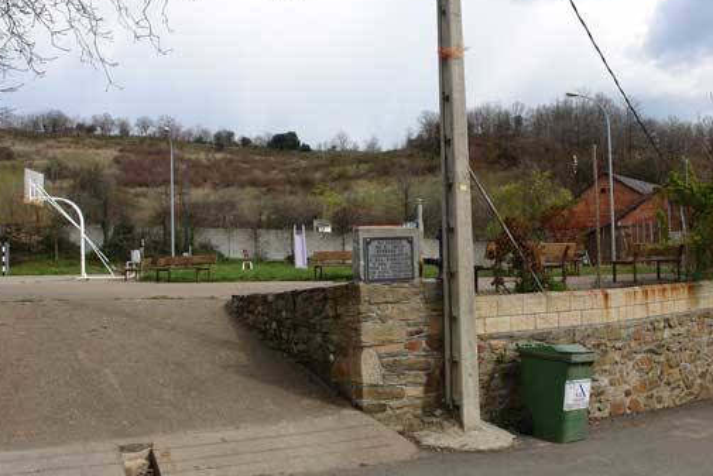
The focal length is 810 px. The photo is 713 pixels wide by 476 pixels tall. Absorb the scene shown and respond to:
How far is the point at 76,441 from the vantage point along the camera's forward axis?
7.13 meters

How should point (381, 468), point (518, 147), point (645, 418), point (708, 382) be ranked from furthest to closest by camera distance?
1. point (518, 147)
2. point (708, 382)
3. point (645, 418)
4. point (381, 468)

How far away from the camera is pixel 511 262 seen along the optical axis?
10.4 m

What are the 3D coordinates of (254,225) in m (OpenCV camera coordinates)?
(-6.36, -0.80, 50.26)

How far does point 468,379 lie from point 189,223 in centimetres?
4114

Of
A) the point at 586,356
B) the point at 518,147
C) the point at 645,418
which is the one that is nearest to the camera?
the point at 586,356

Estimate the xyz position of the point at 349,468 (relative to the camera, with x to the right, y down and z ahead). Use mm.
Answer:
(-65, 2070, 7308)

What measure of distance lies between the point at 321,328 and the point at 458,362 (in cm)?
166

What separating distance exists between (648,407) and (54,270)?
2692 centimetres

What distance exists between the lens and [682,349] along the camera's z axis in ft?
40.8

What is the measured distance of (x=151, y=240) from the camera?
4421 cm

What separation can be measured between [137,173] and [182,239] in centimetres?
2996

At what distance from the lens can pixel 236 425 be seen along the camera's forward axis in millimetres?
7852

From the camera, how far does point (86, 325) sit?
1022 cm

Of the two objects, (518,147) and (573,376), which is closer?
(573,376)

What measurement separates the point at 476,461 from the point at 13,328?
581cm

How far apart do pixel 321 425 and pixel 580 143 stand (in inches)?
2451

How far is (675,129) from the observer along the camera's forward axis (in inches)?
2062

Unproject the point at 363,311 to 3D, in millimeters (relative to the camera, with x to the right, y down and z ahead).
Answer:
(74, 776, 8552)

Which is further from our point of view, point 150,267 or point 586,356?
point 150,267

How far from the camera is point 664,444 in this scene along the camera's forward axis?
913 centimetres

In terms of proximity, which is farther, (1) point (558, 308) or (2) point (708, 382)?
(2) point (708, 382)

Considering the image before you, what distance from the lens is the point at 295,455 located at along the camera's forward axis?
7359mm
